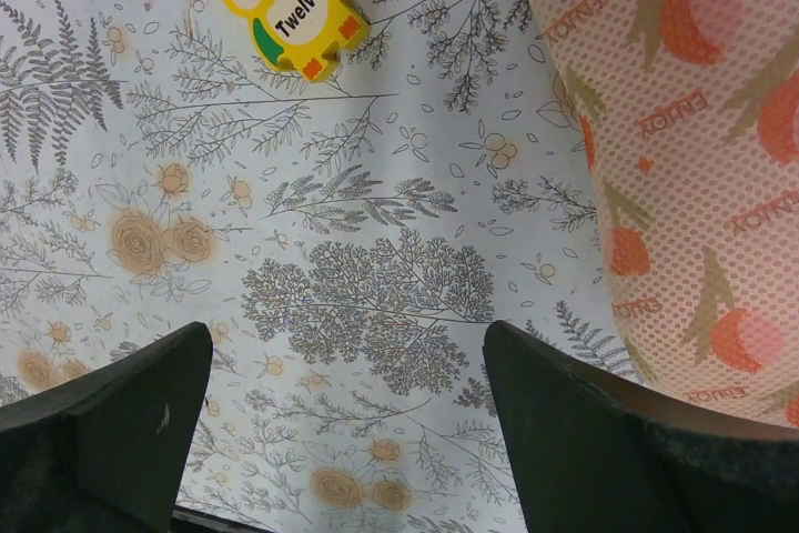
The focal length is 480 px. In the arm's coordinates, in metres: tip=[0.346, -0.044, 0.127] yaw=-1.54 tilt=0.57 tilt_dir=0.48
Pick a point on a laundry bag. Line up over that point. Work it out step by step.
Laundry bag: at (707, 189)
Where the gripper would land: (410, 226)
Offset right in the picture ≈ 0.115 m
Offset up in the picture ≈ 0.036 m
Picture right, in the arm's axes = (cos(yaw), sin(yaw)) = (cos(-1.54), sin(-1.54)) = (0.031, -1.000)
Picture up, in the arm's axes = (-sin(yaw), cos(yaw)) = (1.000, 0.031)
Move = offset right · picture right + offset up · picture up = 0.115 · (0.031, -1.000) + 0.036 · (1.000, 0.031) = (0.040, -0.114) m
Goal = tip + move = (0.346, -0.044) + (0.040, -0.114) = (0.386, -0.158) m
Distance to move = √(0.040² + (-0.114)²) = 0.121 m
Already lined up (within 0.02 m)? 0.121 ≥ 0.02, so no
